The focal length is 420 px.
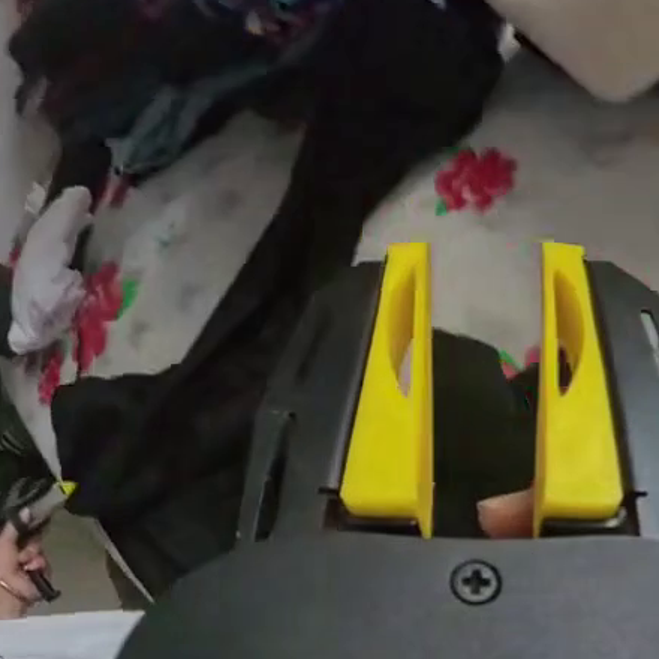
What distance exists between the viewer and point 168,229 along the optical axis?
1.948 ft

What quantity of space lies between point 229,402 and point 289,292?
0.112 meters

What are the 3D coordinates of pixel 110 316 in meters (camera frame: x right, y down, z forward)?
(-0.337, -0.008, 0.624)

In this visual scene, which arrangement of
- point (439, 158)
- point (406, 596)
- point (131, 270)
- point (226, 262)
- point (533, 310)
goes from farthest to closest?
point (131, 270), point (226, 262), point (439, 158), point (533, 310), point (406, 596)

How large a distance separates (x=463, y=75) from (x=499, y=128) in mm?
65

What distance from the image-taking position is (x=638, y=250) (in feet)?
0.755

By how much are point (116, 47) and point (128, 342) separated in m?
0.382

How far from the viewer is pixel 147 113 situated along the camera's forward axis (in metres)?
0.573

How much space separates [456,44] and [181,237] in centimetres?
42.1

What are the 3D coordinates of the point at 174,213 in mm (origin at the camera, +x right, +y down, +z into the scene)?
(-233, -158, 598)

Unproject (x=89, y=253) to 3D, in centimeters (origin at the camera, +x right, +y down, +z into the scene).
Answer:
(-46.3, -12.0, 75.2)

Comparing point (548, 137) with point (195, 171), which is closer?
point (548, 137)

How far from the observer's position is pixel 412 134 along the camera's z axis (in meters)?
0.362

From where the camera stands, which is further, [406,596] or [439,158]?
[439,158]

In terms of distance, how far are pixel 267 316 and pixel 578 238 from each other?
28.0 cm

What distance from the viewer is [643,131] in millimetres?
243

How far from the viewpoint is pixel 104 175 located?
0.819 meters

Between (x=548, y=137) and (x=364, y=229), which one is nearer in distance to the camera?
(x=548, y=137)

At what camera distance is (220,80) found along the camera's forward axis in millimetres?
433

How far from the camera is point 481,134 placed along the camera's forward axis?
33.5 centimetres

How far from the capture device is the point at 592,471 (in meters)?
0.058

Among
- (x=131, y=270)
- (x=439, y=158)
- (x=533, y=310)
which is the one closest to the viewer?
(x=533, y=310)

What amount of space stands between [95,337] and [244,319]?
0.380m
